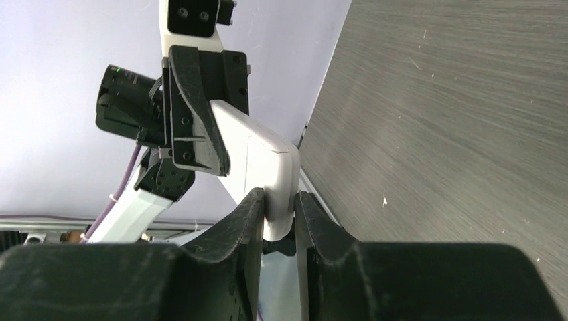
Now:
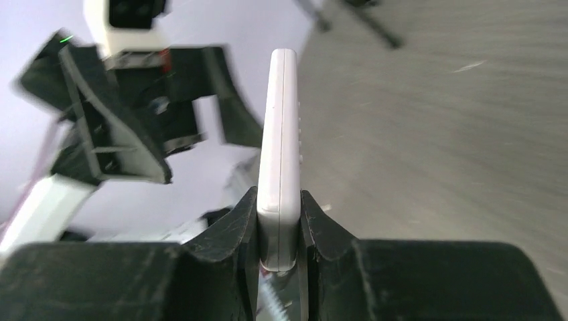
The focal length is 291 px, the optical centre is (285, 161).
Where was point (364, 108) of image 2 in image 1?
[432, 84]
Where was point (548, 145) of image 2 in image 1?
out of view
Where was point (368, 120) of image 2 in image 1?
[438, 100]
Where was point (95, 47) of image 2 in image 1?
moved
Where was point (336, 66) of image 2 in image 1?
[395, 31]
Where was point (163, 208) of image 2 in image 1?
[217, 193]
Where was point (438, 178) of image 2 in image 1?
[542, 181]
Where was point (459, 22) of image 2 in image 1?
out of view
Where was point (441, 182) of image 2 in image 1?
[547, 187]
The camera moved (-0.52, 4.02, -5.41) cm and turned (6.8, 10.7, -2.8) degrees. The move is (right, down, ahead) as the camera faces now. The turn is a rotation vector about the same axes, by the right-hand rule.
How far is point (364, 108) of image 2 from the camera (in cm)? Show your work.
Match in image 1: (432, 84)
Lens distortion: small
Without the rotation = (432, 84) rotated by (-6.8, -10.7, 2.8) degrees = (369, 129)
Disparity in y = 129 - 108 = 21 px
Pixels from centre = 129 - 161 = -32 px
Depth = (focal length * move down - pixels from centre * move ahead) / disparity = (291 * 4.02 - (-32) * (-5.41)) / 21 = (1169.82 - 173.12) / 21 = 996.7 / 21 = 47.5 cm
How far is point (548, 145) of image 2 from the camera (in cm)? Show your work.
Match in image 1: out of view, so can't triangulate
Estimated depth ~ 26.8 cm
